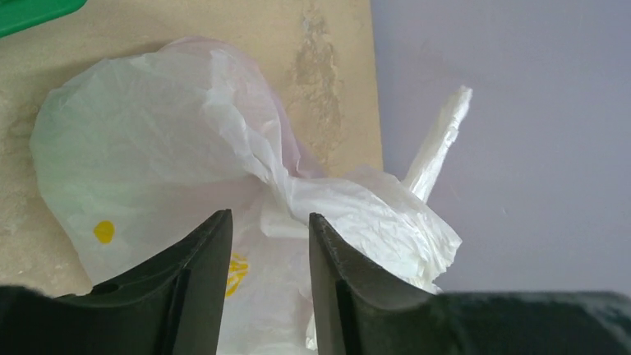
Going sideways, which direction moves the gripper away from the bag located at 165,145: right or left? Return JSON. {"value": "right"}
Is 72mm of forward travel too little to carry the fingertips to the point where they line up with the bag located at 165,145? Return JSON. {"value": false}
